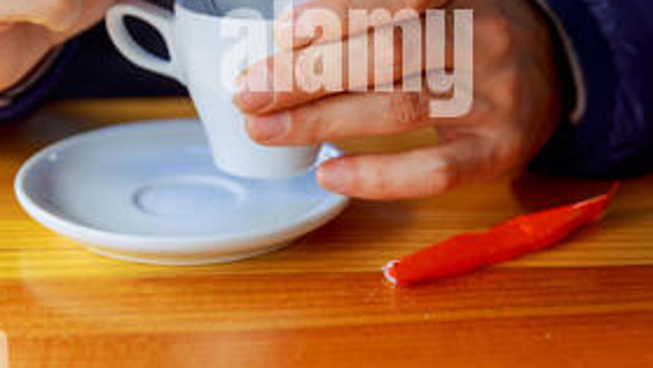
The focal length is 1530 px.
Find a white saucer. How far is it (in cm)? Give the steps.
Position in the image: (167, 198)
Edge pixels: (15, 181), (340, 212)
Size in pixels = sqrt((340 - 15)^2 + (212 - 181)^2) = 326 px
Real size ≈ 12.6 cm
Depth = focal length * real size / size in pixels = 1530 * 12.6 / 326 = 59.1 cm
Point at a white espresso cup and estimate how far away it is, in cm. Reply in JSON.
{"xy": [218, 64], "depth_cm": 58.1}
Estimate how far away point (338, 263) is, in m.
0.56
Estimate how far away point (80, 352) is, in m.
0.50
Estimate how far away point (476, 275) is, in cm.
55.9
